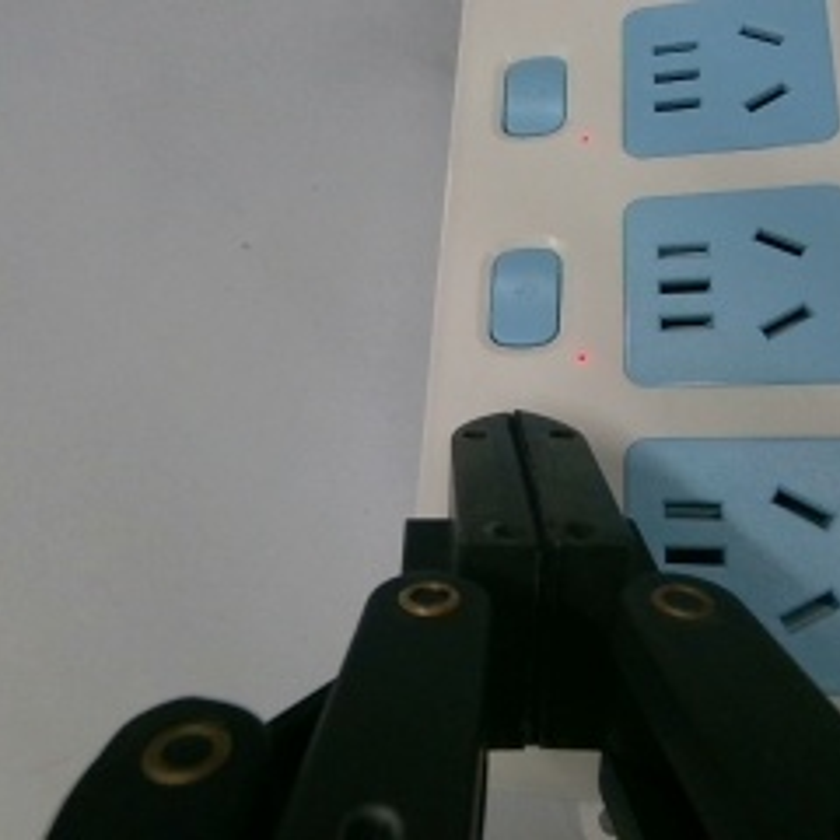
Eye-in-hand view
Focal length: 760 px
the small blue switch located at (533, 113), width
0.011 meters
